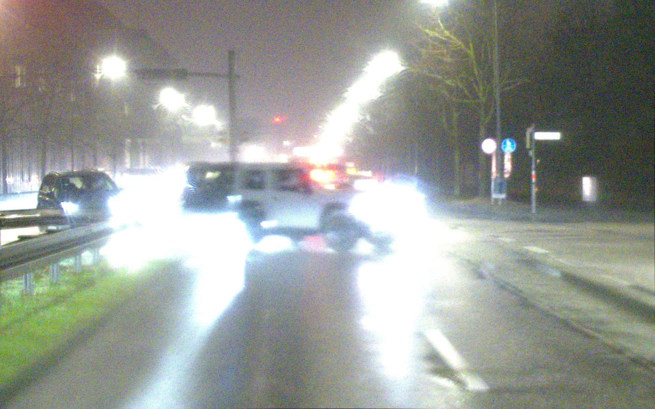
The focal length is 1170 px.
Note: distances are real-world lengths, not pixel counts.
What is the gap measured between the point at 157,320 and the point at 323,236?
1020 cm

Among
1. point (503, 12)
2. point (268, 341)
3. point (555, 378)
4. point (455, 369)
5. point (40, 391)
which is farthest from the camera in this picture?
point (503, 12)

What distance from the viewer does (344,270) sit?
1859 centimetres

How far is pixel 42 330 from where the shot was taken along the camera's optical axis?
10033 millimetres

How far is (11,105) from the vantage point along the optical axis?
220 feet

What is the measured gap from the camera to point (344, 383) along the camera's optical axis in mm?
8832

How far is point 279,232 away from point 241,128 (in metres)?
22.4

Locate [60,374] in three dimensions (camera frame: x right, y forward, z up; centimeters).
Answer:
(-203, 896, -133)

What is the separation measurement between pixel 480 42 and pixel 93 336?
4917 centimetres

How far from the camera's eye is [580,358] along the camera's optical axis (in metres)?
10.2

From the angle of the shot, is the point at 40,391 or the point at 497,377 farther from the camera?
the point at 497,377

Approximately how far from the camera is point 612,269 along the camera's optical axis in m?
18.4

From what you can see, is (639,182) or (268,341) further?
(639,182)

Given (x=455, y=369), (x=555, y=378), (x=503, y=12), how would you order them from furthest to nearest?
(x=503, y=12), (x=455, y=369), (x=555, y=378)

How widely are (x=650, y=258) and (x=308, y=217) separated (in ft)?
21.2

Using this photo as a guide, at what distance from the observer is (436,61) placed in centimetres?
5682

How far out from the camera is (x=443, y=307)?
13.7 m

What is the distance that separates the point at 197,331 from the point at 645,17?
61764mm

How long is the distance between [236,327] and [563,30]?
161 ft

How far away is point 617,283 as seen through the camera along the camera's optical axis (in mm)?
16456

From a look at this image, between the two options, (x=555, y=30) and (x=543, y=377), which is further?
(x=555, y=30)

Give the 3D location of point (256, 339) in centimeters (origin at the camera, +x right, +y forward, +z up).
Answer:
(-66, 1116, -132)

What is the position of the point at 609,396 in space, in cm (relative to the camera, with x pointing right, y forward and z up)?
(204, 838, -140)
